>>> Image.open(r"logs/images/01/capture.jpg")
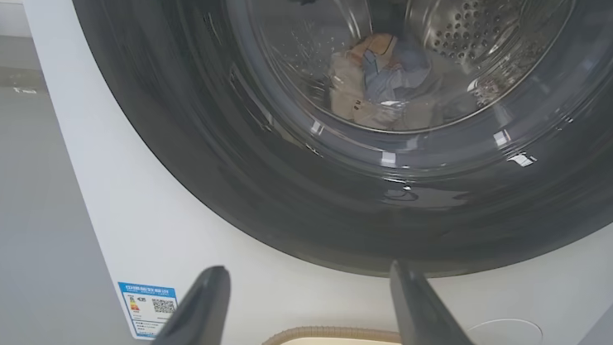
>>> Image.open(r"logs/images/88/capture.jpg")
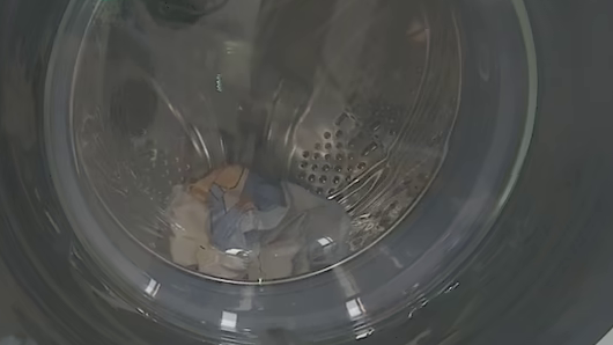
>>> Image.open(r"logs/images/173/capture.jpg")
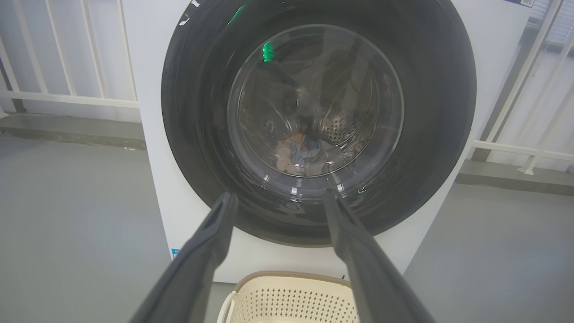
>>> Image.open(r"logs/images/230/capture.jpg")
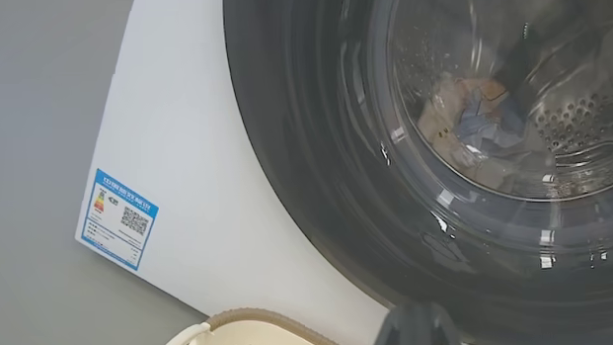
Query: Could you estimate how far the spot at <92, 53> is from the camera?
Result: 0.779 meters
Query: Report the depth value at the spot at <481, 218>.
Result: 0.408 meters
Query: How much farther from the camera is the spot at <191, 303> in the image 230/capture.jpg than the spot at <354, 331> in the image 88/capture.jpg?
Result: 0.165 meters
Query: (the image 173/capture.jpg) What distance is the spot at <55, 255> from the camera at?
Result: 0.576 meters
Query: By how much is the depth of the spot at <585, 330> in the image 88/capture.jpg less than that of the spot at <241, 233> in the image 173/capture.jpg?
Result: 0.085 meters
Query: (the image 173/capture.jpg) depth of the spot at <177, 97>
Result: 0.313 meters
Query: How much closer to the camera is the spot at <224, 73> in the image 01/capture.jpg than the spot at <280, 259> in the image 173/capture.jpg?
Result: 0.199 meters
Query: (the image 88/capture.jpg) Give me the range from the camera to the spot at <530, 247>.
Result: 0.385 meters
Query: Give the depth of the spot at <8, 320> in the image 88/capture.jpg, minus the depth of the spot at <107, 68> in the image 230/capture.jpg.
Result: -0.451 meters
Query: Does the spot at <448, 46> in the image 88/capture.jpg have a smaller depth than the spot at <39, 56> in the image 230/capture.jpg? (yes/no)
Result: yes
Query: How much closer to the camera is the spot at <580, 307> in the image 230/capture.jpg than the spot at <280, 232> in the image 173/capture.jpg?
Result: 0.060 meters
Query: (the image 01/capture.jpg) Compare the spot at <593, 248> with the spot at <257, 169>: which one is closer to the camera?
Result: the spot at <257, 169>
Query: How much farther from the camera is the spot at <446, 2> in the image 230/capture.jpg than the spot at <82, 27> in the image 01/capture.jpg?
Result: 0.086 meters
